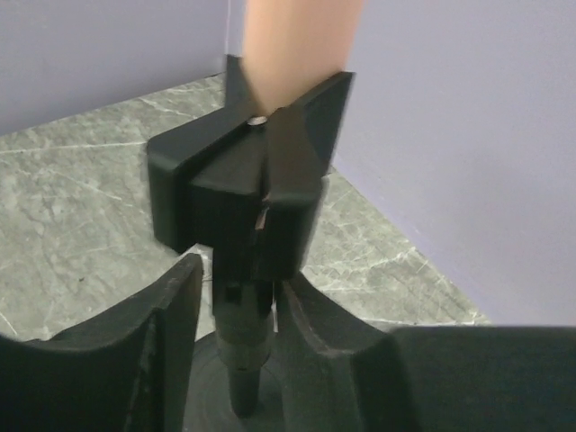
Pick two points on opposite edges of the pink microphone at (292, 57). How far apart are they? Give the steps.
Actual size ≈ 3.2 cm
Endpoints: (242, 57), (347, 57)
Apparent size = 347 - 242 = 105 px
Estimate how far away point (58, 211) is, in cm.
36.9
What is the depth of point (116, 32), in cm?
46.4
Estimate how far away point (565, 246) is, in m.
0.241
